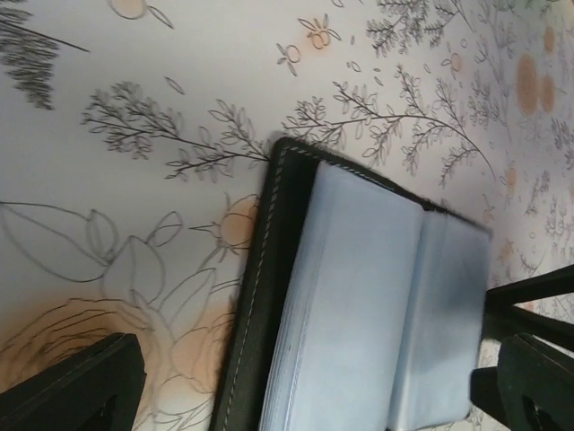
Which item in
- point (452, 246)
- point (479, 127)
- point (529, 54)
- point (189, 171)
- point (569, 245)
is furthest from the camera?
point (569, 245)

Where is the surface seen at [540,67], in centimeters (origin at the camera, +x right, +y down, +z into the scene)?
(18.1, -10.5, 26.3)

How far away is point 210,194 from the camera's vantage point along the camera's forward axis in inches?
4.44

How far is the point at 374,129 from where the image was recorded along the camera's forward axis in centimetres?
15.5

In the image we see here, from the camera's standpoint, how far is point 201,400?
0.115 meters

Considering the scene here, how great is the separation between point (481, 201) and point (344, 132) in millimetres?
118

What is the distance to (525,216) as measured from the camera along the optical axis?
25.8cm

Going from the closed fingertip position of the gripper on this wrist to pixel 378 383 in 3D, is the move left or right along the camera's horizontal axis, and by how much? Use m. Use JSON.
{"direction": "right", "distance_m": 0.027}

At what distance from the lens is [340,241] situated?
132 millimetres

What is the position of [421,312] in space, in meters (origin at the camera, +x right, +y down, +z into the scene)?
(0.058, 0.042, 0.165)

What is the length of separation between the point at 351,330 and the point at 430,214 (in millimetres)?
70

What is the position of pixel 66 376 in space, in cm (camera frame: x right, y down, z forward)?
(-3.9, 2.9, 7.2)

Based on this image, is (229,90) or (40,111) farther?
(229,90)

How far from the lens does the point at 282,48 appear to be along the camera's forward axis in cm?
12.6

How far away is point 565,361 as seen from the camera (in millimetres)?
70

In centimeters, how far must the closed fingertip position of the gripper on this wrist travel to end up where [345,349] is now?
4.2

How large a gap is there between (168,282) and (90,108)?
4.7cm

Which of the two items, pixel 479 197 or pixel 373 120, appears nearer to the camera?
pixel 373 120

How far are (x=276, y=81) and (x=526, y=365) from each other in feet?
0.339

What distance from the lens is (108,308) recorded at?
98mm

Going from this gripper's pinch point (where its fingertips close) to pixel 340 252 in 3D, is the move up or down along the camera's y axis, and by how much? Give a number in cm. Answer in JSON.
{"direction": "up", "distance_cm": 2.1}

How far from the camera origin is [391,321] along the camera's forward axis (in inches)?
5.95

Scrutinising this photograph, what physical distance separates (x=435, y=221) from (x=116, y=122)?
5.35 inches

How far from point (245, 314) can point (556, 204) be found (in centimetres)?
29.3

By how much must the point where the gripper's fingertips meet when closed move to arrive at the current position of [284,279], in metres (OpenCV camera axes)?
(-0.009, -0.013, 0.033)

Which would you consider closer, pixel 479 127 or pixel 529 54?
pixel 479 127

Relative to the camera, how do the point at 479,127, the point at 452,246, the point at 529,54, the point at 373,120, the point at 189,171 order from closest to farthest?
1. the point at 189,171
2. the point at 373,120
3. the point at 452,246
4. the point at 479,127
5. the point at 529,54
